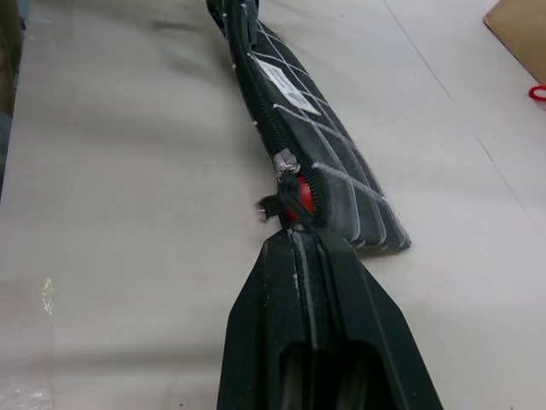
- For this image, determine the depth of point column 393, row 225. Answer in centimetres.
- It's 20.7 cm away.
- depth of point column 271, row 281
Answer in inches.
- I'd say 2.6 in.
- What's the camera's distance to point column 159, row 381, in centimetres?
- Somewhere near 14.8 cm.
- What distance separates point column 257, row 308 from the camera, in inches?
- About 2.5 in.
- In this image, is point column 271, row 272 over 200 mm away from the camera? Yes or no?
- no
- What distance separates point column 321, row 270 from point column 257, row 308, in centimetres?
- I'd say 1.6 cm.
